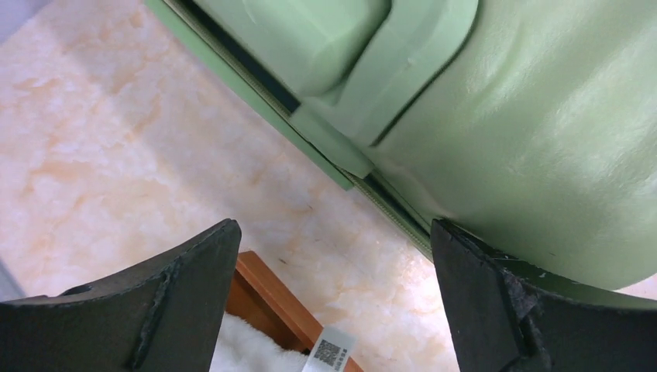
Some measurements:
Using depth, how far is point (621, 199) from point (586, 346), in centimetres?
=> 5.9 cm.
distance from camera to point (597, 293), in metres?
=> 0.071 m.
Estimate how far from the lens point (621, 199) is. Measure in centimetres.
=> 9.6 cm.
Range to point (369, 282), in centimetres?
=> 30.1 cm.
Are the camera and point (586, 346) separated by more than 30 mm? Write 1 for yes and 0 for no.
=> 1
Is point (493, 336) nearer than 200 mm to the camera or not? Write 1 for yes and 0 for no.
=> 1
